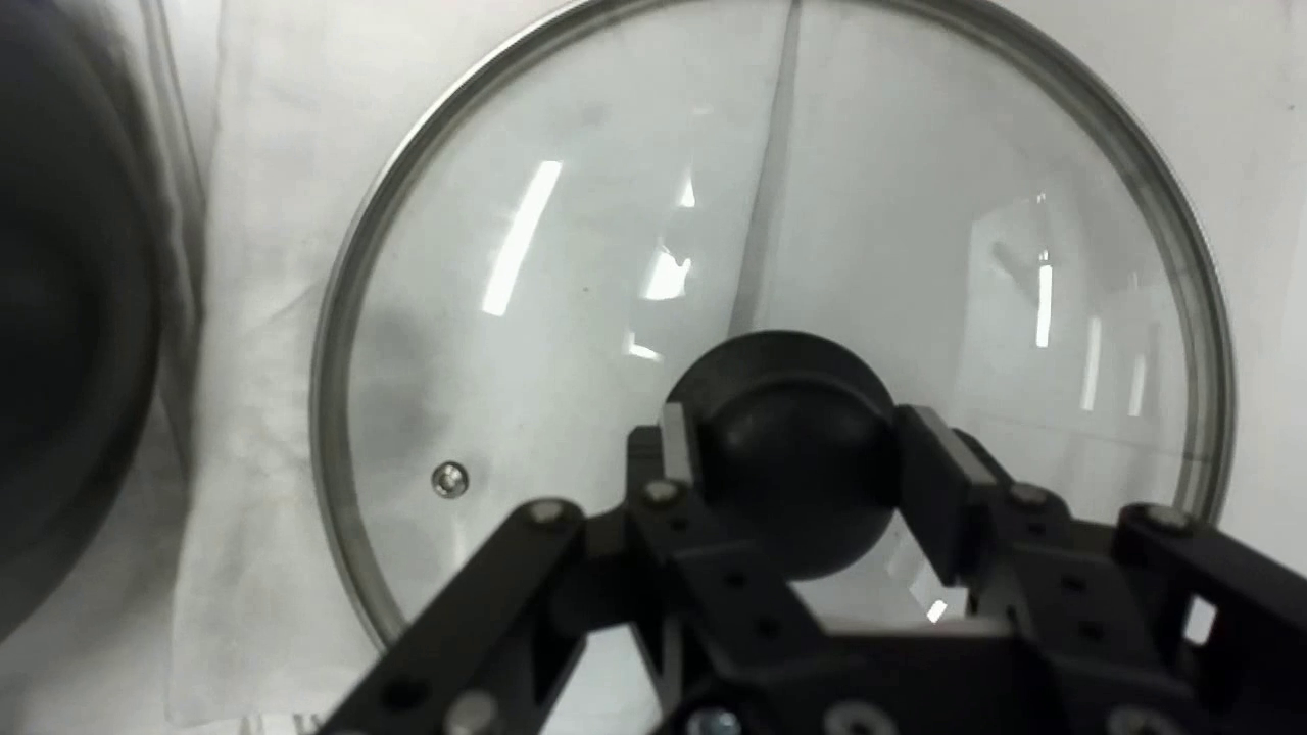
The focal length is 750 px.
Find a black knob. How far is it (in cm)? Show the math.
Pixel: (791, 440)
Opposite edges: (702, 356), (885, 527)
Span in the image = √((885 - 702)² + (527 - 356)²) = 250 px
Actual span ≈ 5.5 cm
Depth = focal length × actual span / span in the image = 750 × 5.5 / 250 = 16.5 cm
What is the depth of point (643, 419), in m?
0.21
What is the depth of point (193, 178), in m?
0.20
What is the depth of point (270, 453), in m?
0.21
